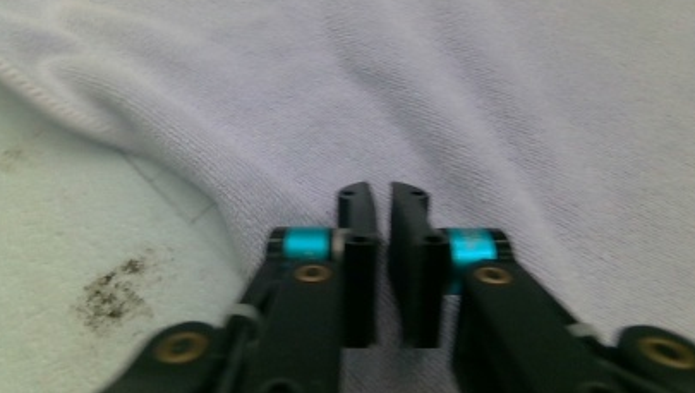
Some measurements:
I want to know how far the surface at (687, 96) is from the camera. In m, please.
approx. 0.139 metres

Depth check: which is nearer the camera, the surface at (218, 193) or the surface at (507, 174)?
the surface at (218, 193)

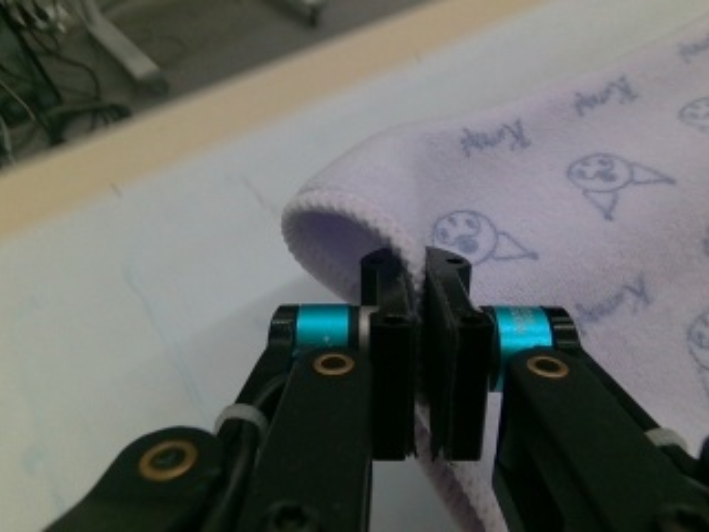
I want to know how far the surface at (34, 43) is from the camera. In m, please.
approx. 1.452 metres

Depth check: which is nearer the camera, the surface at (249, 47) or the surface at (353, 324)?
the surface at (353, 324)

